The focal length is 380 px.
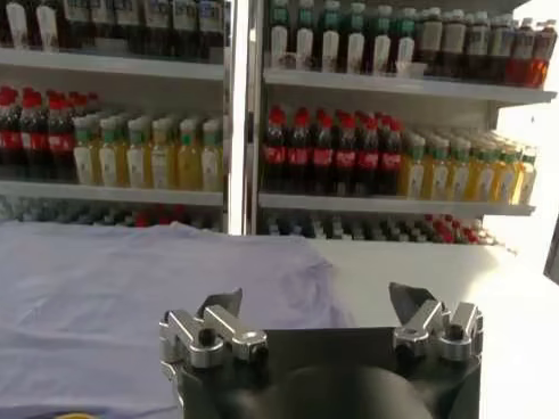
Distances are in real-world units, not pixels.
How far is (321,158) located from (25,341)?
483mm

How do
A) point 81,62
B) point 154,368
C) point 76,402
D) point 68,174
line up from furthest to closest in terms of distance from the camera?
point 68,174, point 81,62, point 154,368, point 76,402

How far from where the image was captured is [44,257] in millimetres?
426

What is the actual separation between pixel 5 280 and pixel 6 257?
0.051 metres

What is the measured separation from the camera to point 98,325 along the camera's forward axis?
12.74 inches

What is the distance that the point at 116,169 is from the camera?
0.658 m

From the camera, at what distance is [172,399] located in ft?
0.845

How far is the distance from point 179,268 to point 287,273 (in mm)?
116

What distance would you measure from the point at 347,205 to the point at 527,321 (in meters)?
0.349

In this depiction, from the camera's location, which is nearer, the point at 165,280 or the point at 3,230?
the point at 165,280

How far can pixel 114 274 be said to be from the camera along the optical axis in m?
0.395

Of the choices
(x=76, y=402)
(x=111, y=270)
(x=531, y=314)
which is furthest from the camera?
(x=111, y=270)

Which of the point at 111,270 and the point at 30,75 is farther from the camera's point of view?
the point at 30,75

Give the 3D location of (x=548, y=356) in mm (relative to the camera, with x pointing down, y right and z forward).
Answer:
(124, 225, 295)

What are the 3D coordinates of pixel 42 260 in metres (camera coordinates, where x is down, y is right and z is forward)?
(0.054, -0.251, 0.420)

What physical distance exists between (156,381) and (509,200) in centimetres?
69.2

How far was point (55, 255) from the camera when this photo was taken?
43.1 cm

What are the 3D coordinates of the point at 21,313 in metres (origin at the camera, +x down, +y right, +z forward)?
(0.089, -0.220, 0.337)

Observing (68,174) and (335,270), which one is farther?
(68,174)

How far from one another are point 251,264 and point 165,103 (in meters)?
0.464

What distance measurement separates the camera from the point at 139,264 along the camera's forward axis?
416 millimetres

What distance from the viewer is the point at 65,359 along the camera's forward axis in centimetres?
28.8

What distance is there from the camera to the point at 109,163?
0.652 metres
